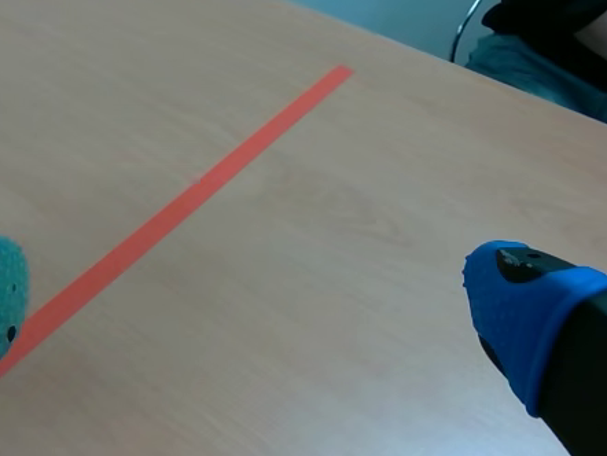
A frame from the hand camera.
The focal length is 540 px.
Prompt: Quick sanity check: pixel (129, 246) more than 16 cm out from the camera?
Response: yes

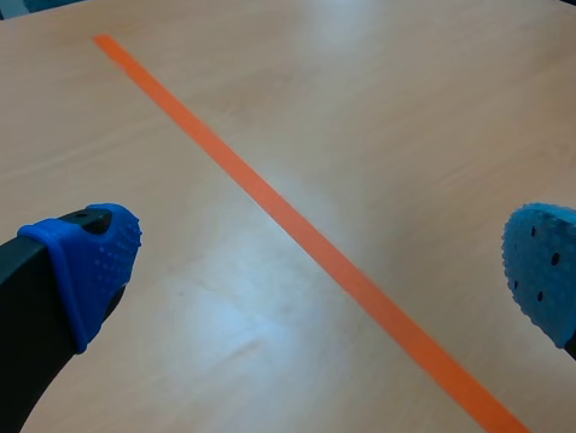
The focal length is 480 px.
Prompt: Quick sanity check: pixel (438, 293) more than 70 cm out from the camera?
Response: no

